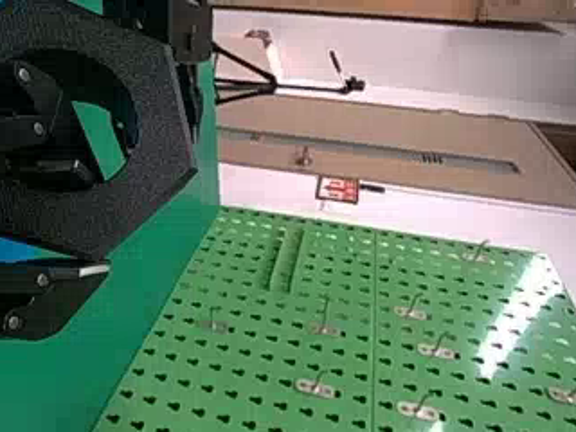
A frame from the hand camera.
- farther one between point column 396, row 54 and point column 440, row 159: Point column 396, row 54
- camera depth of point column 549, row 242: 1.4 m
- closer: point column 452, row 60 or point column 326, row 159: Point column 326, row 159
